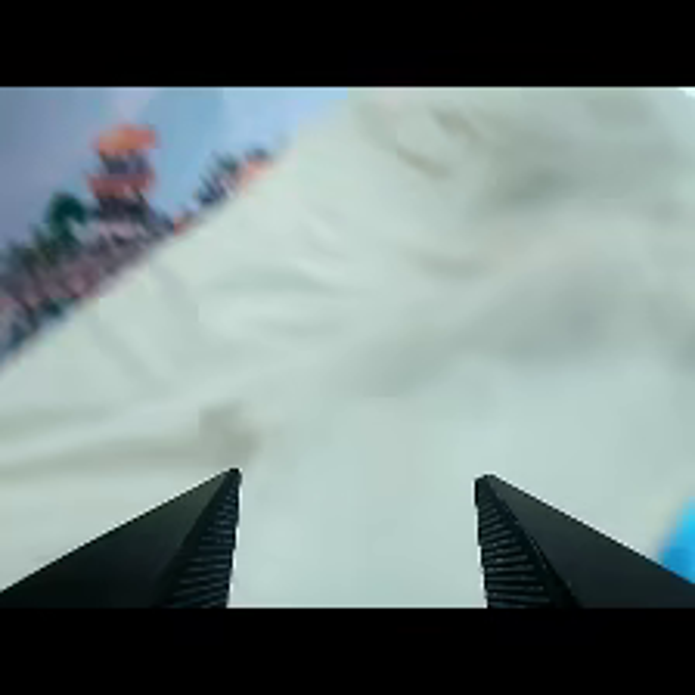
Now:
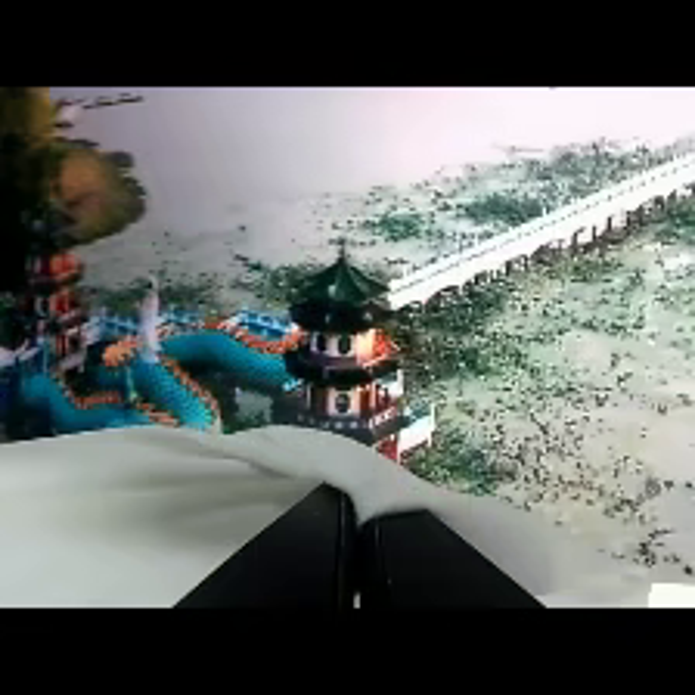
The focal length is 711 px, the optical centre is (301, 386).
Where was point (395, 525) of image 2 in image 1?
on the gripper
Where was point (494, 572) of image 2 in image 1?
on the gripper
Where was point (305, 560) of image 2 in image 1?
on the gripper
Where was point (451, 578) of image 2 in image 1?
on the gripper
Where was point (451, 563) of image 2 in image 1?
on the gripper
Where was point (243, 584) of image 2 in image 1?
on the gripper
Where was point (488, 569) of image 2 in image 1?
on the gripper
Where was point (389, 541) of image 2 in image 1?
on the gripper
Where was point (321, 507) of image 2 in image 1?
on the gripper
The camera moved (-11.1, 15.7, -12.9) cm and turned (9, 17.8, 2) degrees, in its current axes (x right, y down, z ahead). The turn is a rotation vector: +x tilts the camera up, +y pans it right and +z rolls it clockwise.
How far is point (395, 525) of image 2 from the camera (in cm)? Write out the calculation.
Match in image 1: it moves with the camera, so can't triangulate
Depth by eye ≈ 12.9 cm
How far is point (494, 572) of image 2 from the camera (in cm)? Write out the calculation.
Match in image 1: it moves with the camera, so can't triangulate
Depth by eye ≈ 10.9 cm
